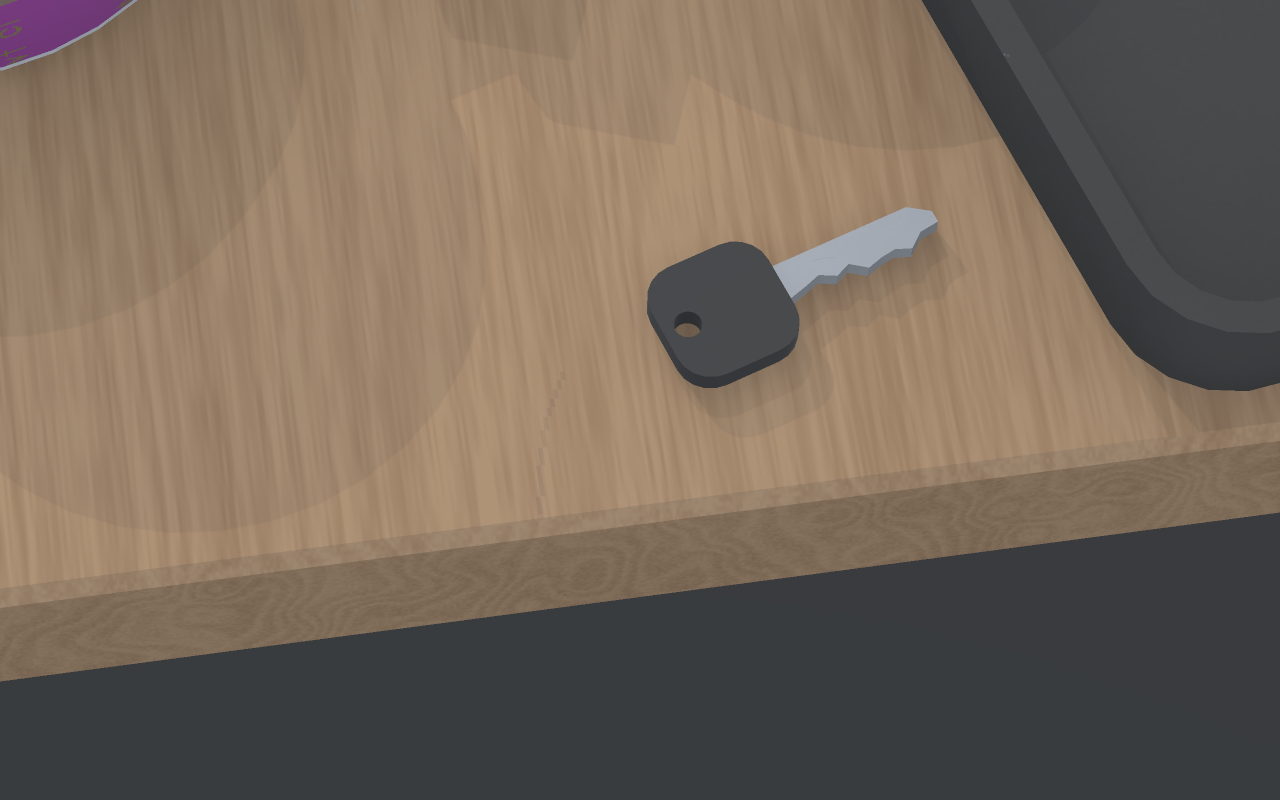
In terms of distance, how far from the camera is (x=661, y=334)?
21.84 inches

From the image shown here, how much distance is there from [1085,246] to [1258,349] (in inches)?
1.16

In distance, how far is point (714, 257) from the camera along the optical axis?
559mm

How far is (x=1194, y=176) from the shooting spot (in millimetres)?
566

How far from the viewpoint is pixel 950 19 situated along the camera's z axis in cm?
57.3

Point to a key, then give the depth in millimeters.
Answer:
[762, 296], 556 millimeters

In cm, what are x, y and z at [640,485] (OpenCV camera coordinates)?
(0.0, 1.2, 54.7)

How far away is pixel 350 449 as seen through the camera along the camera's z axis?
1.801ft

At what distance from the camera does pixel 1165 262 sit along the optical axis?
0.54 metres

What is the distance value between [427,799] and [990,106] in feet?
2.68

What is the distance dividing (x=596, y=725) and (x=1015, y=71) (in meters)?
0.83

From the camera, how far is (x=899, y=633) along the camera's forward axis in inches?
54.67

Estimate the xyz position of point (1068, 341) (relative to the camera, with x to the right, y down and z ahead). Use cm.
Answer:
(6.0, -0.8, 55.8)

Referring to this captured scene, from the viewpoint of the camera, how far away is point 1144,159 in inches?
22.34

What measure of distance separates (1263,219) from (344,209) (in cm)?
13.1
